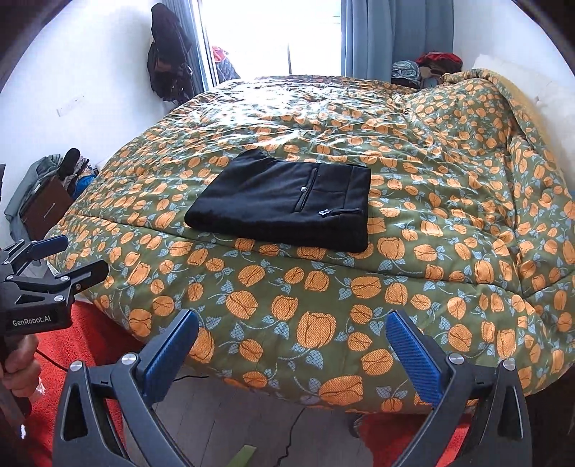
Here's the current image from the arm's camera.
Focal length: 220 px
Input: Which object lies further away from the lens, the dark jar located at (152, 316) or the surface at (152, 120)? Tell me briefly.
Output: I can't spot any dark jar.
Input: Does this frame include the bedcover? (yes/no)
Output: yes
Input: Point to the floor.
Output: (230, 413)
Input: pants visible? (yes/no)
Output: yes
